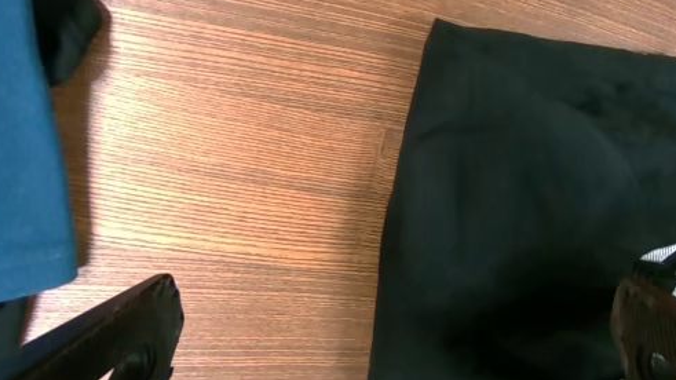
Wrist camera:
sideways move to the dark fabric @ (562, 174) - right by 11.9 centimetres
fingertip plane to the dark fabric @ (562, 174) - 21.2 centimetres
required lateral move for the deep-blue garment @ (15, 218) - left
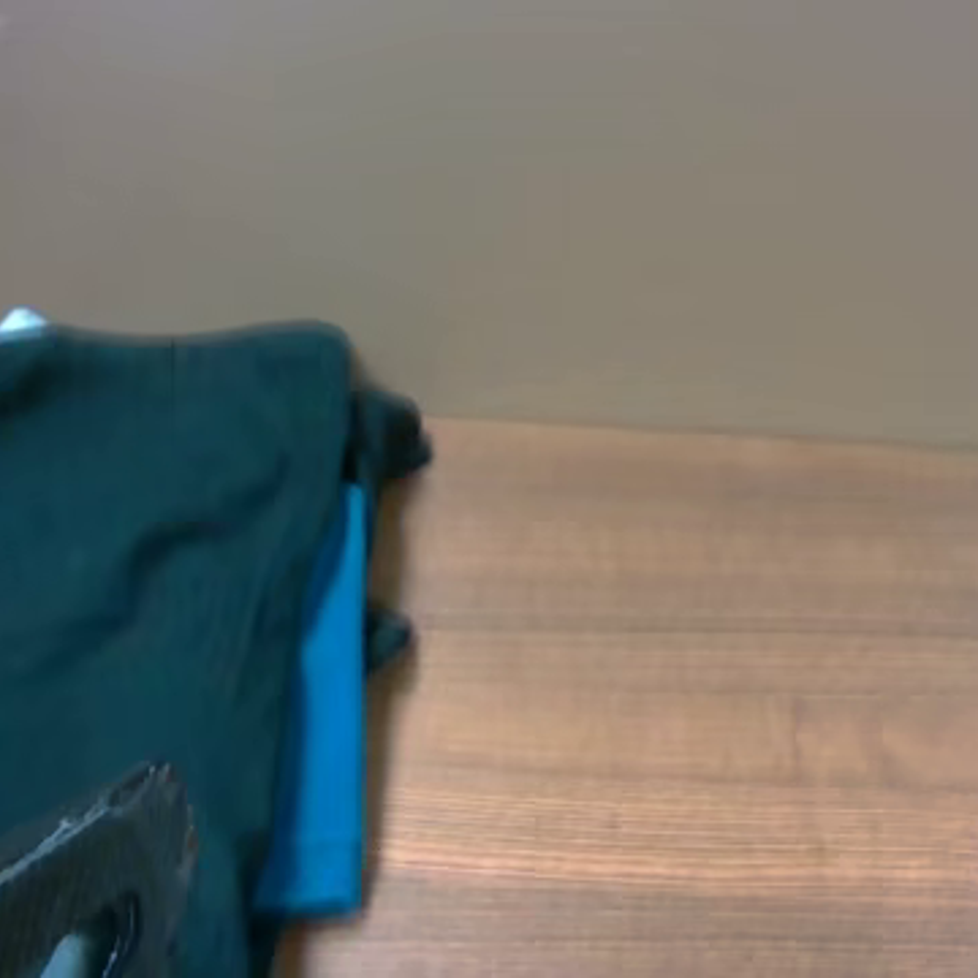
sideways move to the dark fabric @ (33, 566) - left by 22.7 centimetres
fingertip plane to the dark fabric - 21.8 centimetres
